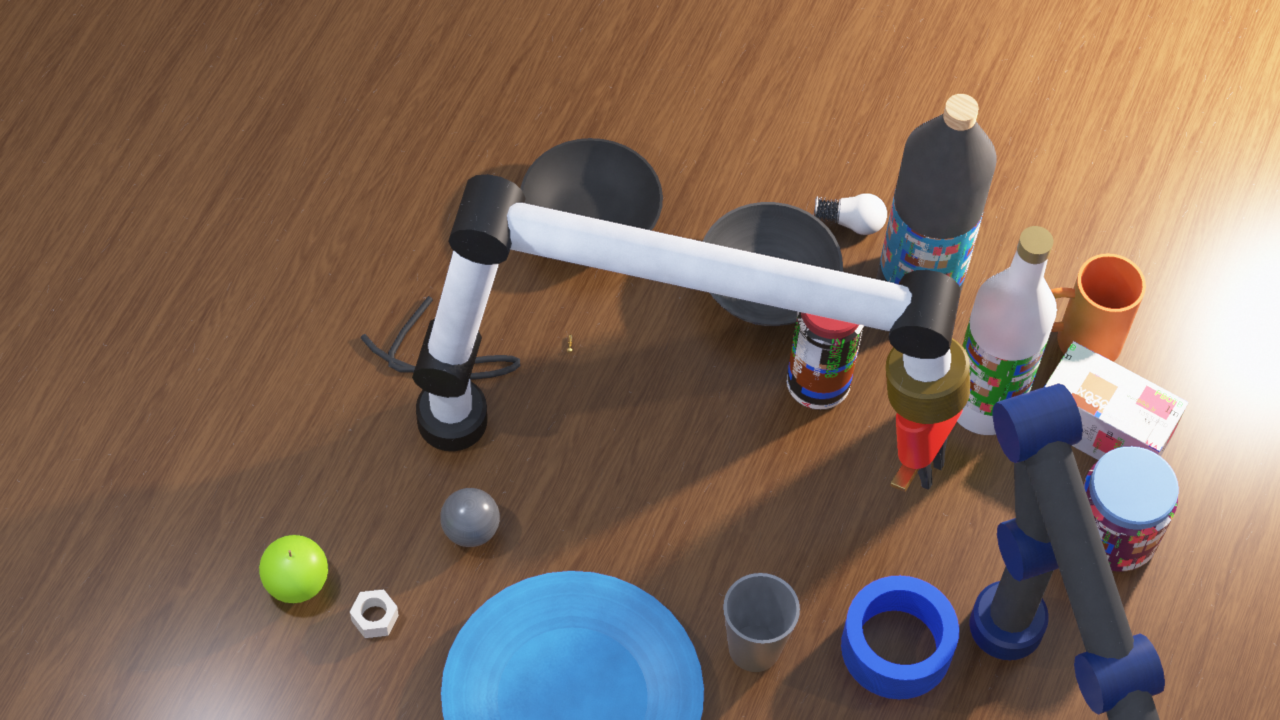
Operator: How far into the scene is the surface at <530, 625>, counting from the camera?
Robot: 2.29 meters.
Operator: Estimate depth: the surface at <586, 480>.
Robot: 2.38 meters.
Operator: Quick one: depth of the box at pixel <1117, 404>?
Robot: 2.35 meters.
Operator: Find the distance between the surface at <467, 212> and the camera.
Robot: 2.04 meters.
